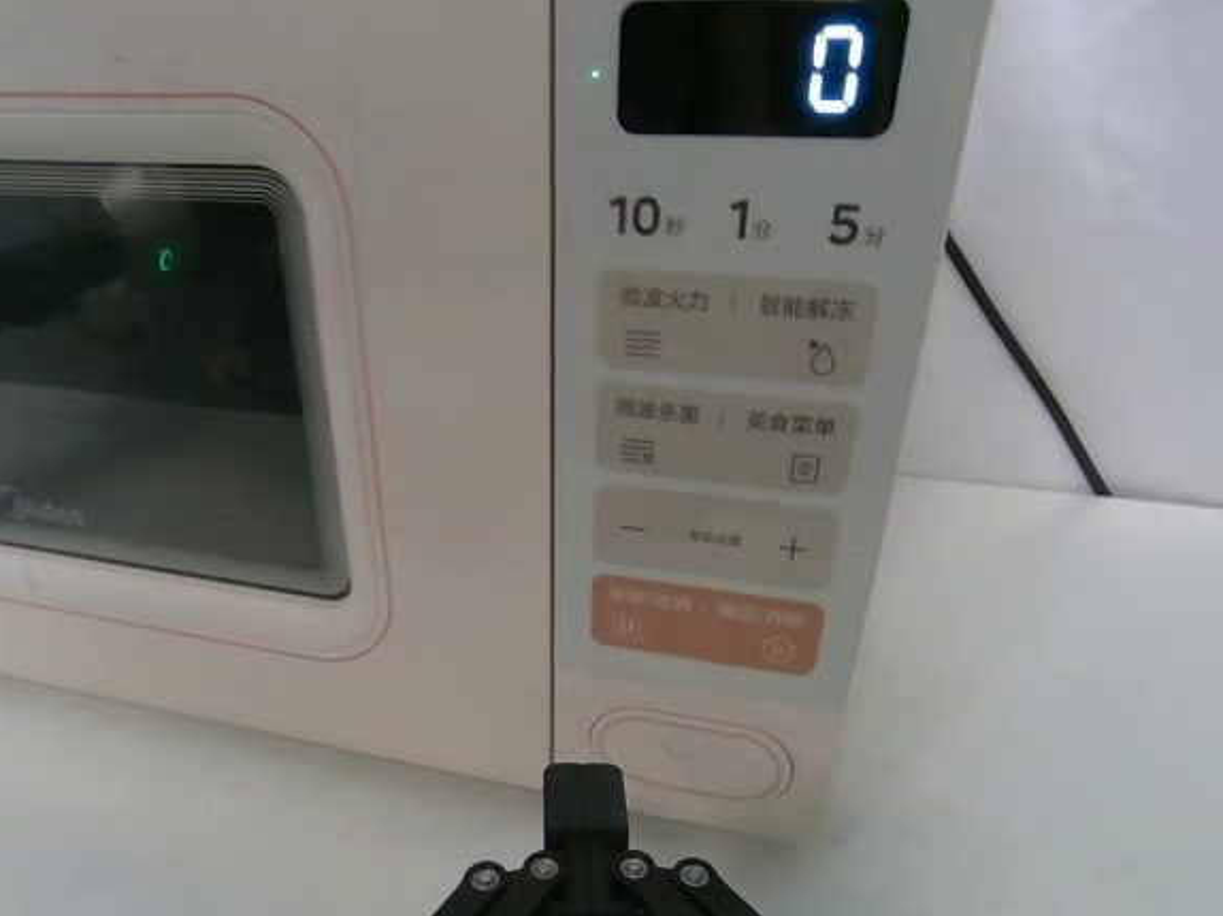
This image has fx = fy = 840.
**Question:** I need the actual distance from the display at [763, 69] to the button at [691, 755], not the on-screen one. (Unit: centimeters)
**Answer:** Just about 17.3 centimeters.

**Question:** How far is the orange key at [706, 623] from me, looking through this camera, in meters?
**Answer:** Maybe 0.214 meters.

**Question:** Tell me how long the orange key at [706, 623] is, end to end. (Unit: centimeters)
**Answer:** I'd put the orange key at [706, 623] at 5.8 centimeters.

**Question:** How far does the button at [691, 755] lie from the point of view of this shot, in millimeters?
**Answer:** About 236 millimeters.

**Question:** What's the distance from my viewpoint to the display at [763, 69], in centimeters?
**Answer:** 15.5 centimeters from the camera.

